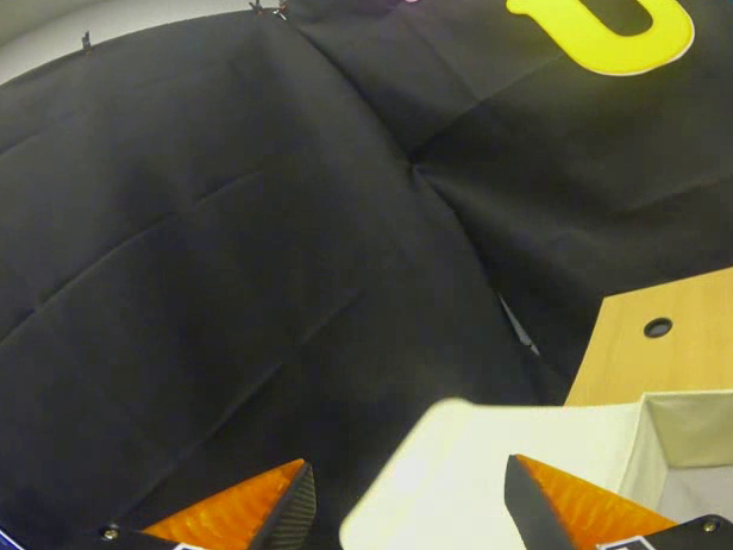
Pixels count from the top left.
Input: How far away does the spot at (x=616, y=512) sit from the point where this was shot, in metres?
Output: approximately 0.076 metres
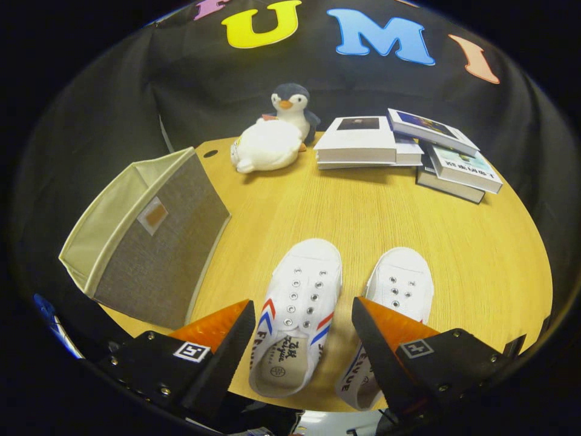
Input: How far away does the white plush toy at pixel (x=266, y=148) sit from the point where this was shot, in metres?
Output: approximately 0.416 metres
